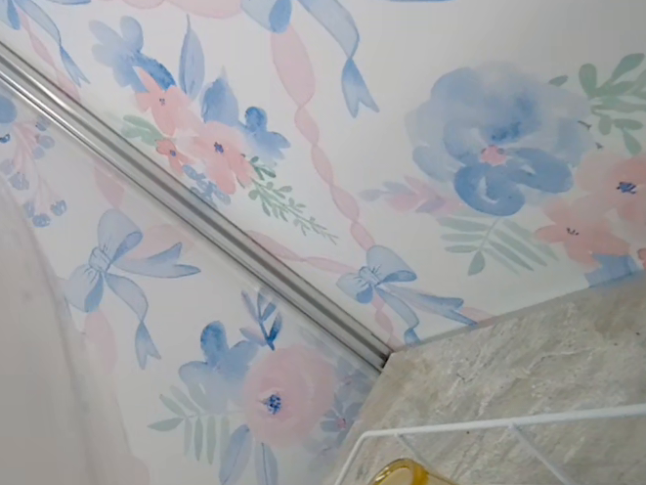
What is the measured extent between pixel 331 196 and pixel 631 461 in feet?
1.326

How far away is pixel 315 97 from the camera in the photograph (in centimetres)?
67.0

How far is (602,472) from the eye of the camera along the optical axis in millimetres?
470

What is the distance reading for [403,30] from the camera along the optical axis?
1.871 feet

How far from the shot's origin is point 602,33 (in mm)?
502

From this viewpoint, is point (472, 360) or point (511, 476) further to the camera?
point (472, 360)

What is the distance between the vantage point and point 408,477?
0.422 meters

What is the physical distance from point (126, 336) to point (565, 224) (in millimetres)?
518

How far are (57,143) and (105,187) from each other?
8.5cm

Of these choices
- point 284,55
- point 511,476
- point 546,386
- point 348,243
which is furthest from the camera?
point 348,243

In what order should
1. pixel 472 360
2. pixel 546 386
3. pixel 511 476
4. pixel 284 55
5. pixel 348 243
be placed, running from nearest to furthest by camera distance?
pixel 511 476, pixel 546 386, pixel 284 55, pixel 472 360, pixel 348 243

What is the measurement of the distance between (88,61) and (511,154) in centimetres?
50.3

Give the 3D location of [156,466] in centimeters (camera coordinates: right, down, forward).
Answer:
(-21.7, 27.4, 80.7)

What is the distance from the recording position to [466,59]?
563 millimetres

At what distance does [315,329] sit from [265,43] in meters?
0.420

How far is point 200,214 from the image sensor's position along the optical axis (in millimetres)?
908

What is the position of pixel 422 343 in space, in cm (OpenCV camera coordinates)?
(12.0, 13.0, 90.5)

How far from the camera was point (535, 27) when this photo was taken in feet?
1.703

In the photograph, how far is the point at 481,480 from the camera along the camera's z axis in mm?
567

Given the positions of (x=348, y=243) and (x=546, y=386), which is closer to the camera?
(x=546, y=386)

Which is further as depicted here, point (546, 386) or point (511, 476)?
point (546, 386)

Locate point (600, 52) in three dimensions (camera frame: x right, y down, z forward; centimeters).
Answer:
(17.0, -10.8, 51.1)

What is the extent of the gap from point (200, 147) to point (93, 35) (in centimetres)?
17.1
